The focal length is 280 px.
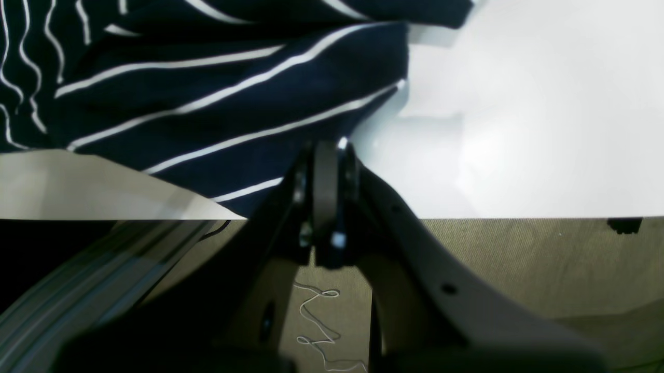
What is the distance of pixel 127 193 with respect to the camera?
0.193 meters

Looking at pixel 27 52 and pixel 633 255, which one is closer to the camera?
pixel 27 52

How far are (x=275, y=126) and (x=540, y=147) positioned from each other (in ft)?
0.426

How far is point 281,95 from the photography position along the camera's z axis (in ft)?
0.437

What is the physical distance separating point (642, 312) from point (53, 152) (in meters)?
1.618

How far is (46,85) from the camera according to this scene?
154 millimetres

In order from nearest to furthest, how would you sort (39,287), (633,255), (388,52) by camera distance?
(388,52), (39,287), (633,255)

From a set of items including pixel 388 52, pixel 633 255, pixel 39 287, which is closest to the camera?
pixel 388 52

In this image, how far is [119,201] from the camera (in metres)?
0.197

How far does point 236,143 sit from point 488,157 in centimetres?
12.9

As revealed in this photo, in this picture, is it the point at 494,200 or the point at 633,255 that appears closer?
the point at 494,200

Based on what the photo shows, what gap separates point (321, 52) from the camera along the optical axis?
0.124m

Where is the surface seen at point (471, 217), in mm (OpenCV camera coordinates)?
(78, 17, 159)

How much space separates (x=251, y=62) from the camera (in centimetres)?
13.2

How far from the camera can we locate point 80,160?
187 mm

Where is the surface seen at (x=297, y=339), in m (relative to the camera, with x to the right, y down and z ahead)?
(-0.172, 0.737, 1.372)

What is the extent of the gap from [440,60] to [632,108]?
0.286 feet

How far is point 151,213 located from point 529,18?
0.239 m

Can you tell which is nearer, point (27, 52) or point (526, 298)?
point (27, 52)

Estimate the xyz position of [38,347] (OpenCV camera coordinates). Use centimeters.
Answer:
(-23.8, 13.0, 22.5)

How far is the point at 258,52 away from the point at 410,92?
7.4 cm

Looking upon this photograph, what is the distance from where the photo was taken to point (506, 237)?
972mm

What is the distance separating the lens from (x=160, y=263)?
35.1 cm
